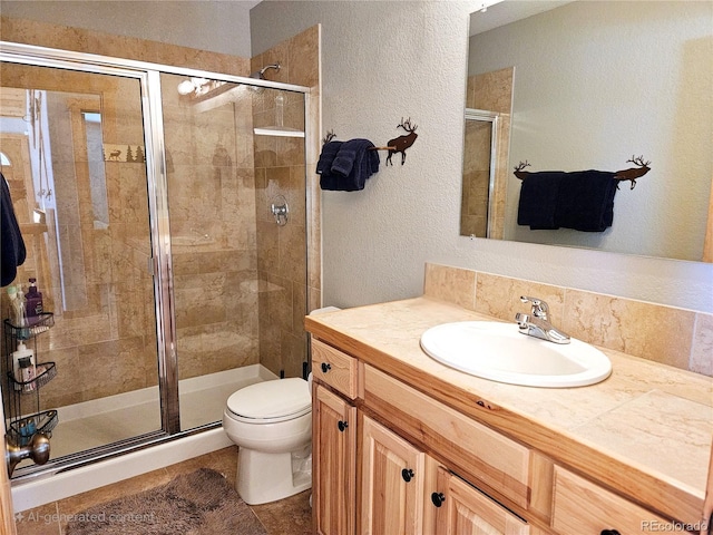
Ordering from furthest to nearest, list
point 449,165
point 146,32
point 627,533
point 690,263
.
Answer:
point 146,32, point 449,165, point 690,263, point 627,533

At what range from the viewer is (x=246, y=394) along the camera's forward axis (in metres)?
2.19

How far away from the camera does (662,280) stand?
1.27 meters

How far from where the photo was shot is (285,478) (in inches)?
84.3

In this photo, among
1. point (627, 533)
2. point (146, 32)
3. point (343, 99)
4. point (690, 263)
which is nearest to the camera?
point (627, 533)

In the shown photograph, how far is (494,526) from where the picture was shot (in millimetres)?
1031

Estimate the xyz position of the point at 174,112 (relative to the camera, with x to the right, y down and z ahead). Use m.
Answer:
(-0.95, -0.81, 2.50)

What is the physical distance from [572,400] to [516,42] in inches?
46.3

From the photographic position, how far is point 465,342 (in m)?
1.46

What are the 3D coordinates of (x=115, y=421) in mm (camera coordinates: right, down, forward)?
(-1352, 865, 2680)

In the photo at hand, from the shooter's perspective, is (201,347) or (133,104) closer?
(133,104)

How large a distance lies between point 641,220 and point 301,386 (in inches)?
62.5

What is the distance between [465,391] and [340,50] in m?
1.91

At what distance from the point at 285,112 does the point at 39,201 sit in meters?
1.38

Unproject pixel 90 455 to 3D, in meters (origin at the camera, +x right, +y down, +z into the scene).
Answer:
(-1.26, 0.89, 2.28)

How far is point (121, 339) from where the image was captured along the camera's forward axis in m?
2.87

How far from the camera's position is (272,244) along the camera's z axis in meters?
3.04

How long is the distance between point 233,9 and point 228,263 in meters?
1.65

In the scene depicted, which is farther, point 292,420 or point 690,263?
point 292,420

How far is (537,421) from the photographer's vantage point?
907 mm

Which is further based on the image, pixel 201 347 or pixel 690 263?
pixel 201 347

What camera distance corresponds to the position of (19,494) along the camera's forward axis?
2.03 m

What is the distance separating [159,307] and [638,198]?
220cm
